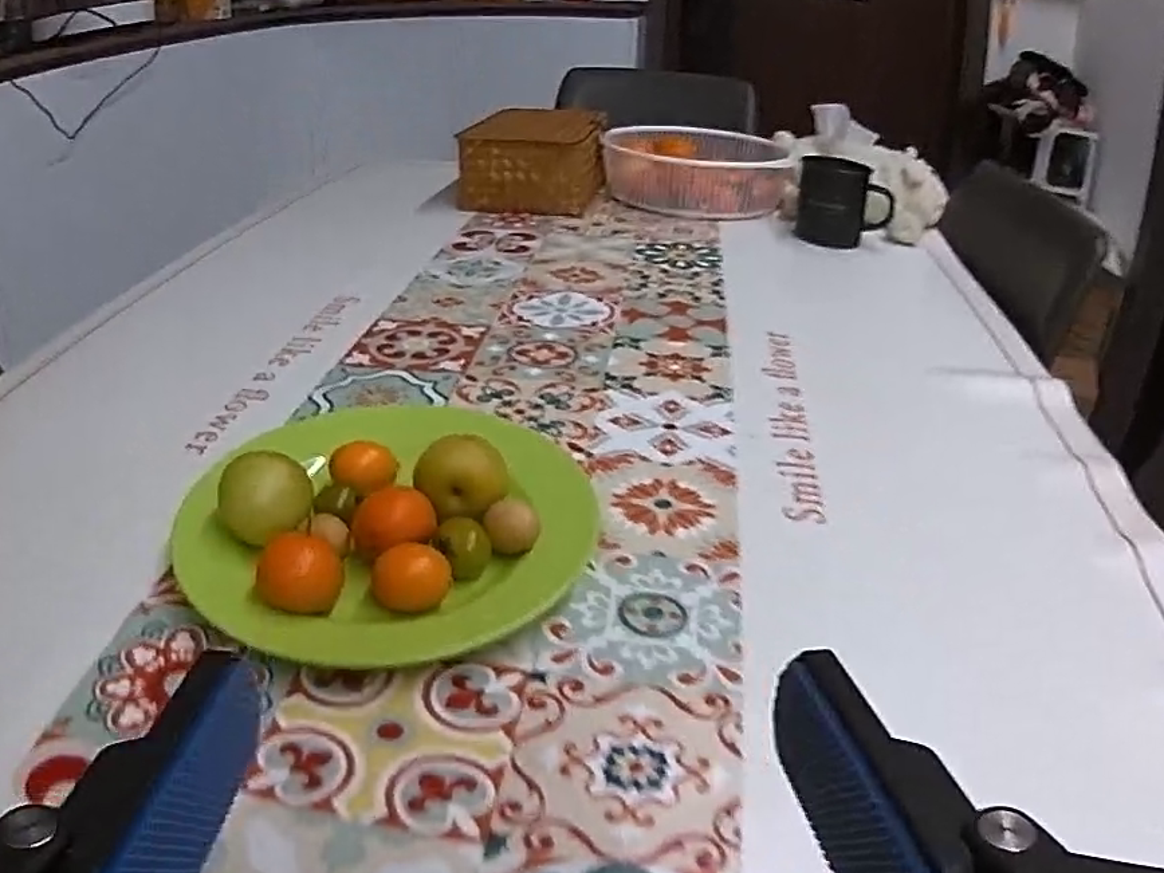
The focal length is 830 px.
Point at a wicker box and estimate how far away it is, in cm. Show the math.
Location: (522, 160)
Edge pixels: (458, 159), (600, 163)
Size in the image = sqrt((600 - 458)**2 + (163 - 159)**2) = 142 px
Actual size ~ 17.3 cm
Distance from the camera = focal length * actual size / size in the image = 830 * 17.3 / 142 = 101.1 cm
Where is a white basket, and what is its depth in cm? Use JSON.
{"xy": [731, 172], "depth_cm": 92.8}
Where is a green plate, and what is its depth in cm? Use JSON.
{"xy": [515, 589], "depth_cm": 37.4}
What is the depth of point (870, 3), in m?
2.023
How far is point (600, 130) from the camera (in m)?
1.041
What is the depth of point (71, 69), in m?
1.173
